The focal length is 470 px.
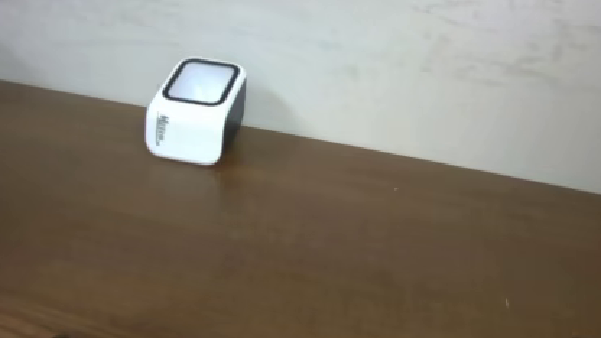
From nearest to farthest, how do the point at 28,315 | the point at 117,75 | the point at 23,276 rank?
the point at 28,315 → the point at 23,276 → the point at 117,75

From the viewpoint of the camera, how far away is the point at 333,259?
16.02 inches

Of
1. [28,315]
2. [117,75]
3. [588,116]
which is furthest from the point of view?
[117,75]

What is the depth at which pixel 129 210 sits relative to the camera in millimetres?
445

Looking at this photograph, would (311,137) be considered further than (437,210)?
Yes

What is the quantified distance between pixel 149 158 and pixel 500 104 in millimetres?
426

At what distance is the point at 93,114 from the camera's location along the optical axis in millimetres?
641

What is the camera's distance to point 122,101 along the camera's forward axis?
690mm

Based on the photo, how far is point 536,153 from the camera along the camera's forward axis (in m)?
0.587

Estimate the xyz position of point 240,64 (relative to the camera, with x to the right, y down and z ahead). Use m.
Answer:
(-0.078, -0.138, 0.629)

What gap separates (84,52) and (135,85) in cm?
8.3

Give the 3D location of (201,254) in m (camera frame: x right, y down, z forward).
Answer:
(-0.083, 0.073, 0.396)

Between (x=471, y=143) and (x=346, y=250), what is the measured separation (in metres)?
0.277

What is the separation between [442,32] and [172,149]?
13.51 inches

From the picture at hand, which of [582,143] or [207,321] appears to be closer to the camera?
[207,321]

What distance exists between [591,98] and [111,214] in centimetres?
54.6

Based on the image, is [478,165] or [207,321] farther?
[478,165]

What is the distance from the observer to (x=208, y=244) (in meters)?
0.409

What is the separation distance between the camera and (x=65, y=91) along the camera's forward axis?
2.321ft

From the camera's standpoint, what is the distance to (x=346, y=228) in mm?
452

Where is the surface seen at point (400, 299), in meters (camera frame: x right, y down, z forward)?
(0.081, 0.105, 0.368)

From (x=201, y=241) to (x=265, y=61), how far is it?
29.4 cm

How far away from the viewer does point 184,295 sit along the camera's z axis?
350 millimetres
